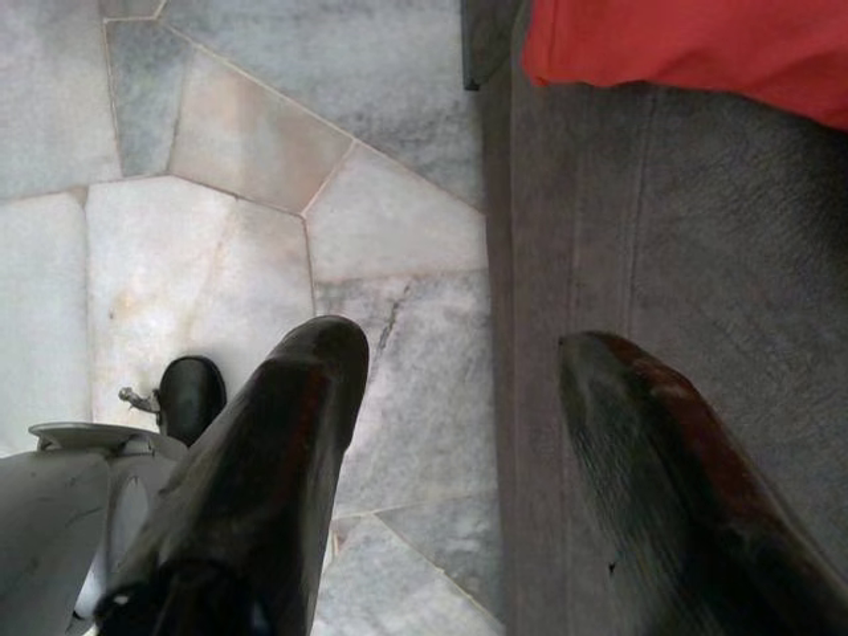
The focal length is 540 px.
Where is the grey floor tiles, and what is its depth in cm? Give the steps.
Position in the image: (396, 224)
Opposite edges: (305, 215), (470, 206)
Apparent size = √((470 - 305)² + (215 - 206)²) = 165 px
Physical size ≈ 21.0 cm
Distance = focal length × physical size / apparent size = 540 × 21.0 / 165 = 68.7 cm
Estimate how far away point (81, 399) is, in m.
0.60
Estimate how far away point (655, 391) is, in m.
0.07
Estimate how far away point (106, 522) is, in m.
0.25
